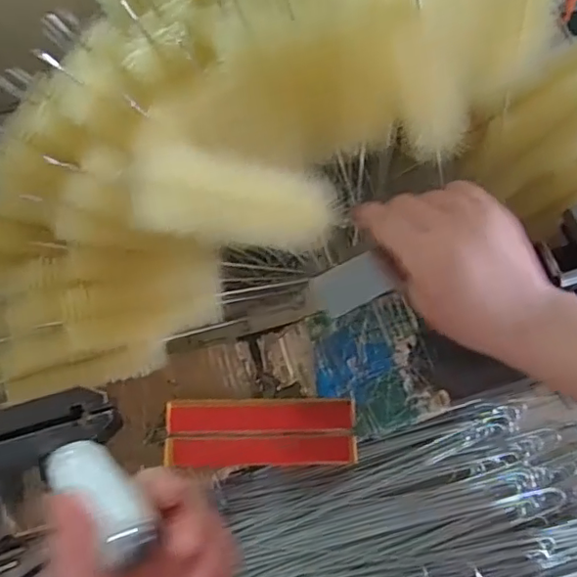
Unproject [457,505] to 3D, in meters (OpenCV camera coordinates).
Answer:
(0.134, 0.172, 0.448)

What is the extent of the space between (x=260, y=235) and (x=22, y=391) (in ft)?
0.72

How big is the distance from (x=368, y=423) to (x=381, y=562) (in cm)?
10.6

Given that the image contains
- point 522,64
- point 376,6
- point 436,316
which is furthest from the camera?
point 522,64

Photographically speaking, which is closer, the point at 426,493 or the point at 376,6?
the point at 376,6

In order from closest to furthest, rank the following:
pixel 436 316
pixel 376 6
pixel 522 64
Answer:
pixel 376 6, pixel 436 316, pixel 522 64

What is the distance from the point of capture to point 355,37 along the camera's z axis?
31.7cm

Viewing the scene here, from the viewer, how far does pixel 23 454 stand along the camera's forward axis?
1.043 feet

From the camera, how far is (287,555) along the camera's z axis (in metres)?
0.43

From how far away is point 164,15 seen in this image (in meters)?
0.34

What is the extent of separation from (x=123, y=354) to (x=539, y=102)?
39.2 centimetres

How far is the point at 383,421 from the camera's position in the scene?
43.5cm

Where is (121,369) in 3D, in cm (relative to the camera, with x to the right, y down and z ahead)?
(-12.7, 6.1, 42.8)

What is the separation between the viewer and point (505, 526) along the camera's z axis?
0.45 meters

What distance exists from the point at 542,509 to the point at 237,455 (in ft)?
0.81

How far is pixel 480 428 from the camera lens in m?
0.47

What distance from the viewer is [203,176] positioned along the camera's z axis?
0.28 meters

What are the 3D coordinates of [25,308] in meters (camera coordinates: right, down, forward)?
(-0.179, 0.014, 0.383)

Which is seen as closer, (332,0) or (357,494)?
(332,0)

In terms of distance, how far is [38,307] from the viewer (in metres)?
0.39

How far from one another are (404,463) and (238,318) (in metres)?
0.19

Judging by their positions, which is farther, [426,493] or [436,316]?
[426,493]

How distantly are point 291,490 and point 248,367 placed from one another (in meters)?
0.10
